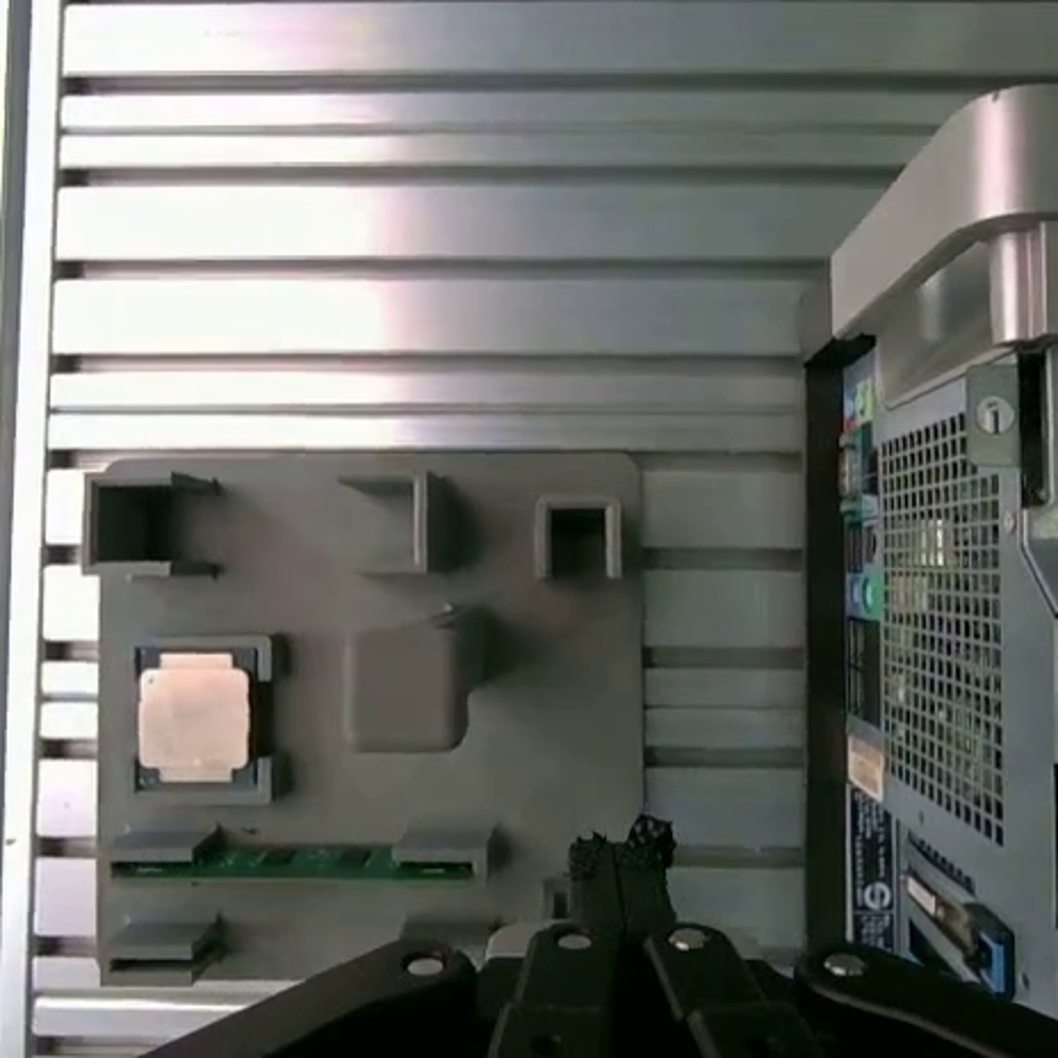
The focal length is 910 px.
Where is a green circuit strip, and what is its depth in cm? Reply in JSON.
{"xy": [304, 863], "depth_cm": 34.2}
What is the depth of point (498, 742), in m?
0.36
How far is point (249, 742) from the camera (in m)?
0.35
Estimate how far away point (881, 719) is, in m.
0.31
